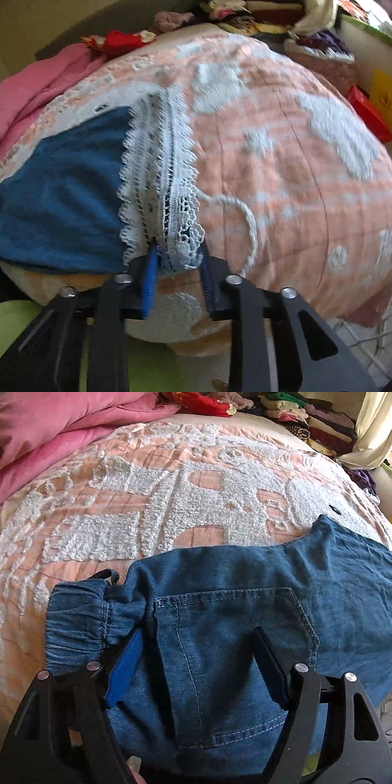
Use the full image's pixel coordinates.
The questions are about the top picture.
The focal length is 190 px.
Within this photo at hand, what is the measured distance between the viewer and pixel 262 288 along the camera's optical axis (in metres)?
0.109

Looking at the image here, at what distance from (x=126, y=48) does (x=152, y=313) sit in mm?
1210

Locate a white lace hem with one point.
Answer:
[159, 186]

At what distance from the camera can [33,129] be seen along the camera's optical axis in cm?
39.4

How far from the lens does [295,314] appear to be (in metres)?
0.053

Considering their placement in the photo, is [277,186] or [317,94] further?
[317,94]

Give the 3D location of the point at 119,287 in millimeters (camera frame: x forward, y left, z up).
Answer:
(66, 31, -38)

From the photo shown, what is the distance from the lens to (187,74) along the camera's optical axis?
265 millimetres

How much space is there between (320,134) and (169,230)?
171 mm

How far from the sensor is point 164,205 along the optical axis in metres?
0.117

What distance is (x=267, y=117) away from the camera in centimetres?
17.7

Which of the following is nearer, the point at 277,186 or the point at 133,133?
the point at 277,186

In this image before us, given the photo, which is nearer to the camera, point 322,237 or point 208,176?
point 322,237

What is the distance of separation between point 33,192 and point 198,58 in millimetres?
426

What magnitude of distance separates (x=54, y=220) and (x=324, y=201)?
0.842 ft

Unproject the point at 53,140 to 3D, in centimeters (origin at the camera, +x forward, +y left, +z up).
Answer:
(24.0, 24.6, 9.9)

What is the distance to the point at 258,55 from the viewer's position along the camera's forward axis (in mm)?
283

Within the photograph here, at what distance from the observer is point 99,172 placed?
6.76 inches
